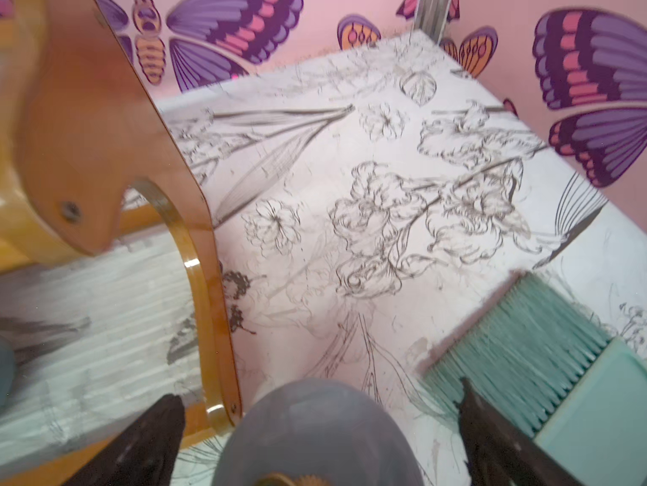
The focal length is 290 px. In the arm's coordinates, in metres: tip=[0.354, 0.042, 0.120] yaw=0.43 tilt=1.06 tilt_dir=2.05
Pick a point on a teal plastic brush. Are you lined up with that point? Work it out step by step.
Teal plastic brush: at (563, 378)
Where the gripper would land, going straight down: (322, 416)
Error right in the picture ≈ 0.149 m
Error up in the picture ≈ 0.028 m
Picture right, in the arm's axes = (cos(yaw), sin(yaw)) = (cos(0.43), sin(0.43)) = (0.909, 0.417)
Picture up, in the arm's axes = (-sin(yaw), cos(yaw)) = (-0.417, 0.909)
Move = error right × picture right + error up × picture up = 0.149 × (0.909, 0.417) + 0.028 × (-0.417, 0.909) = (0.124, 0.088) m
Target = tip + move = (0.354, 0.042) + (0.124, 0.088) = (0.478, 0.130) m
Distance to move = √(0.124² + 0.088²) = 0.152 m
Lined up (within 0.02 m)? 0.152 ≥ 0.02, so no
